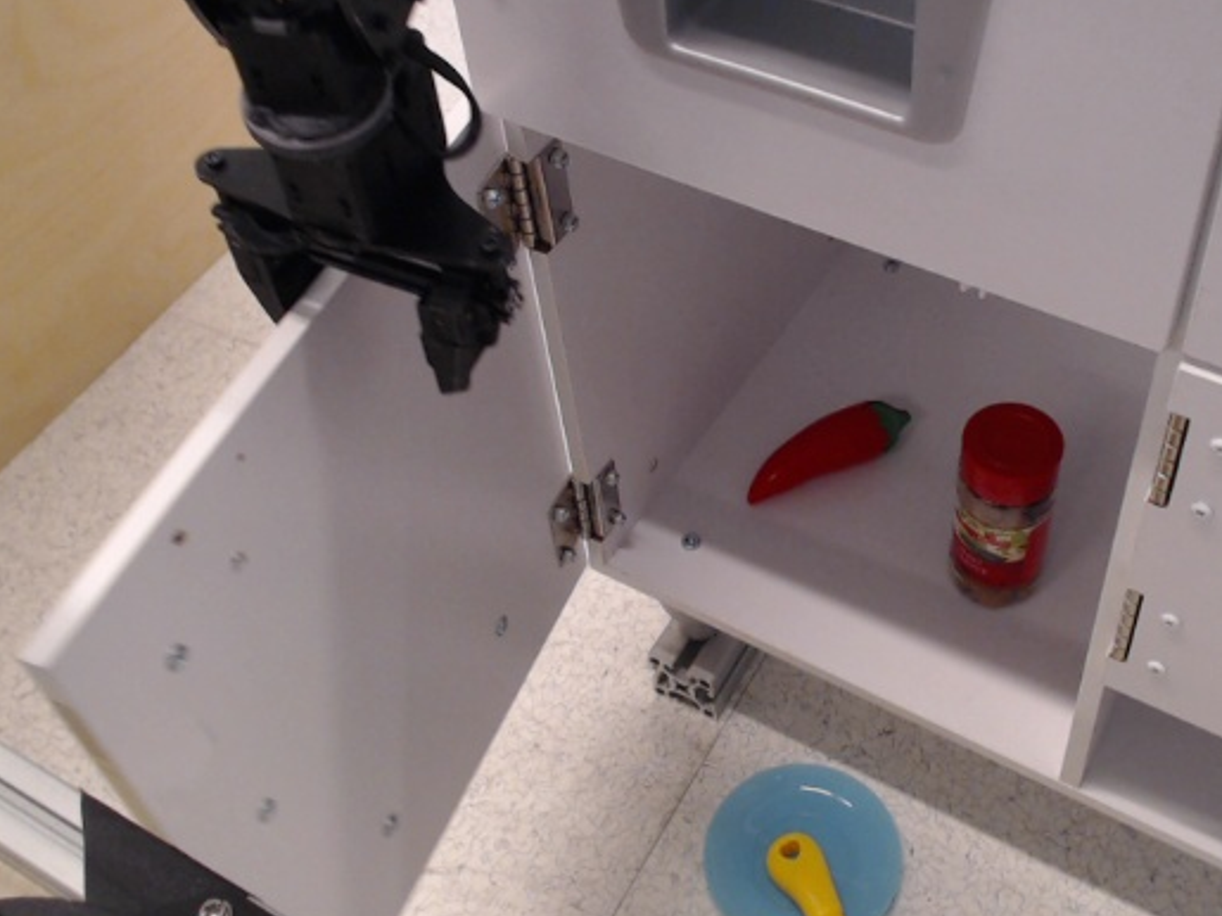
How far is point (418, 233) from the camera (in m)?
0.42
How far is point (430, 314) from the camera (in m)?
0.43
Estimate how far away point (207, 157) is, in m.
0.43
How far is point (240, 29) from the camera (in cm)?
35.7
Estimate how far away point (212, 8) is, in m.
0.36
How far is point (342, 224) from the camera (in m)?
0.41
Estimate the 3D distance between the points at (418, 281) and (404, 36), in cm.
7.9
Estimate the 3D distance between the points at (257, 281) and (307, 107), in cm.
9.3
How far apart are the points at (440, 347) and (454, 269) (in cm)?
2.8
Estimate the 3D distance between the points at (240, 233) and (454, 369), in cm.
7.5
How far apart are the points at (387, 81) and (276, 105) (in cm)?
3.0
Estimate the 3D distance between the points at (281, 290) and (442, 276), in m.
0.06
